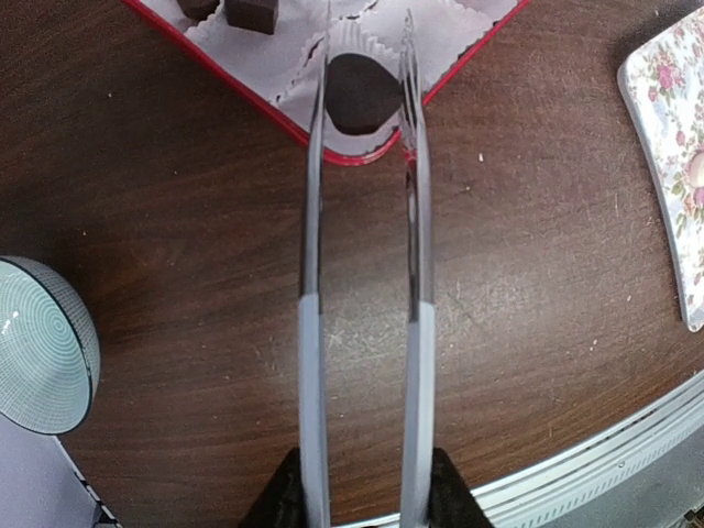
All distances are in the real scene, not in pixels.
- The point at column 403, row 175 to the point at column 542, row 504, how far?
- about 0.383 m
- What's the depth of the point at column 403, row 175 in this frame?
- about 0.211 m
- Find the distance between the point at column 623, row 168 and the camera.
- about 0.235 m
